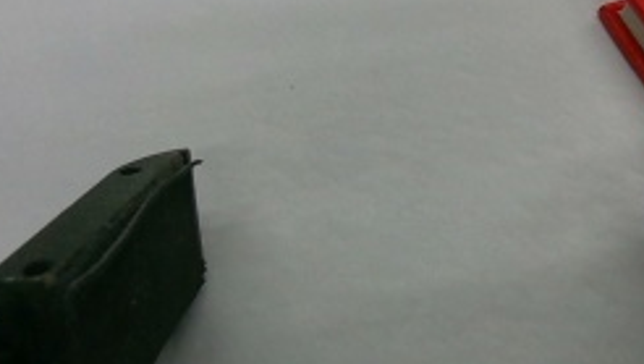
Give the depth of the surface at <456, 85> relative to the camera. Tell me briefly.
Approximately 11.5 cm.
Camera-to-surface at <467, 14> range? Tell me briefly.
Close to 12.2 cm.
Which is farther from the spot the photo was taken from, the surface at <100, 19> or the surface at <524, 147>? Tell me briefly.
Probably the surface at <100, 19>.
From the camera's point of view, is the surface at <380, 202> more than 20 cm away?
No
